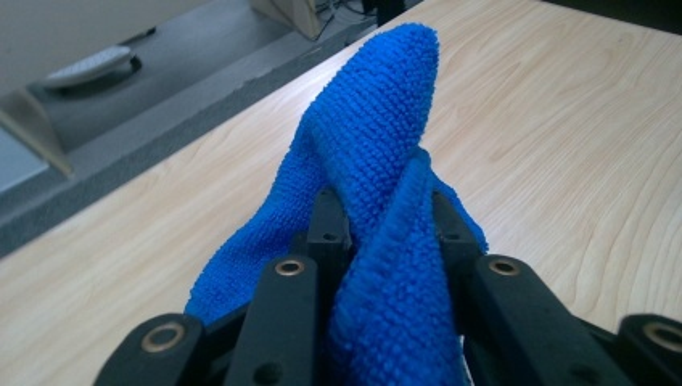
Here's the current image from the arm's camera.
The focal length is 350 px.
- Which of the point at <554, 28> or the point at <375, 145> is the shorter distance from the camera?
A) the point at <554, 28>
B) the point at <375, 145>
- B
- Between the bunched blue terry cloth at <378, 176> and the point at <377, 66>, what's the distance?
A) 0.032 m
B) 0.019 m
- A
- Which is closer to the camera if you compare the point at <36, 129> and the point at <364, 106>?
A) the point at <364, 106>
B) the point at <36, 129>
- A
